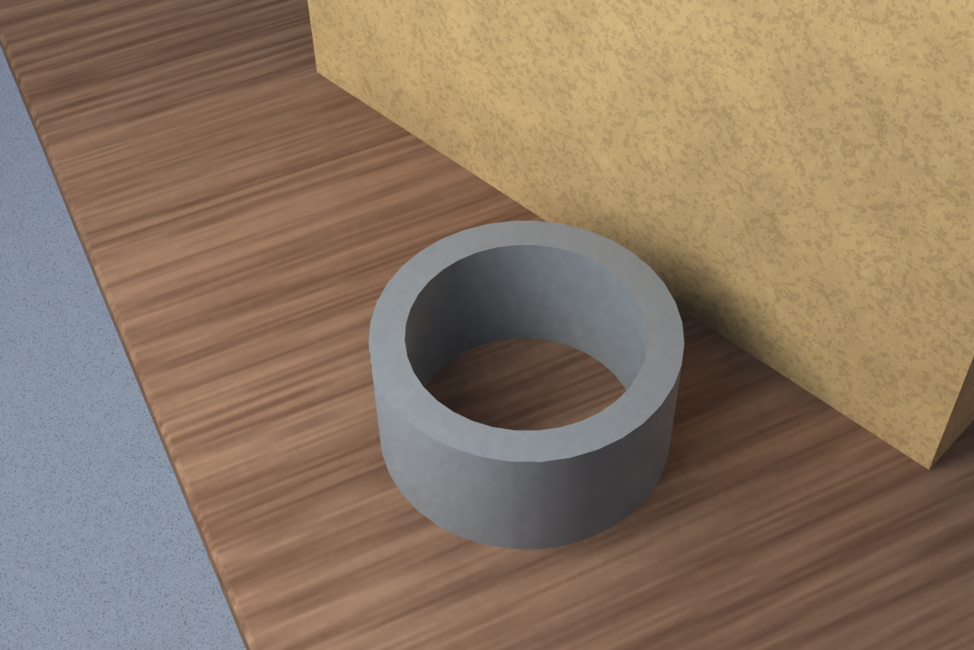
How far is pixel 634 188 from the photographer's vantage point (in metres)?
0.49

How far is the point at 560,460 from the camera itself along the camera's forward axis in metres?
0.41

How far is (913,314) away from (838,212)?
3.9 centimetres

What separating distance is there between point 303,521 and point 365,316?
0.09 m

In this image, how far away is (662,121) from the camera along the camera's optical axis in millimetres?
458

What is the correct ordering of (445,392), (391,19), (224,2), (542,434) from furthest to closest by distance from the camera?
(224,2), (391,19), (445,392), (542,434)

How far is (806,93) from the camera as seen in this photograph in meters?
0.41

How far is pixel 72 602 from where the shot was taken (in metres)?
1.12

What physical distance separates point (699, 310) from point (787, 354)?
0.123 feet

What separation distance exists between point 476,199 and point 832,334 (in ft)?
0.51

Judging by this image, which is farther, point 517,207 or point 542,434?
point 517,207

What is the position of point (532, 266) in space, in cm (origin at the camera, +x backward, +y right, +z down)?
(-47.3, 1.5, -2.0)

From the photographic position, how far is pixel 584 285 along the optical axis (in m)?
0.47

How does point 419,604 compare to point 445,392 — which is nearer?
point 419,604

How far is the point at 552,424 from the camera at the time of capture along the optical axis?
477 millimetres

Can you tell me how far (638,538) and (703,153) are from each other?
12.5 cm

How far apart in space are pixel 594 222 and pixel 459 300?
2.76 inches

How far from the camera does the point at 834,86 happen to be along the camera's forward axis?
1.300ft

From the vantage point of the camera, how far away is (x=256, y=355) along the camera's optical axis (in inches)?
19.63

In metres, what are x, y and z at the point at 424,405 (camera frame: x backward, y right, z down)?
(-0.423, -0.019, 0.024)

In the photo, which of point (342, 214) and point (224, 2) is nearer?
point (342, 214)

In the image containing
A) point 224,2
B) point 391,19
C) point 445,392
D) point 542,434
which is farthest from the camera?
point 224,2

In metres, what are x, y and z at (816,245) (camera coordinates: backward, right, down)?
(-0.439, 0.103, -0.025)
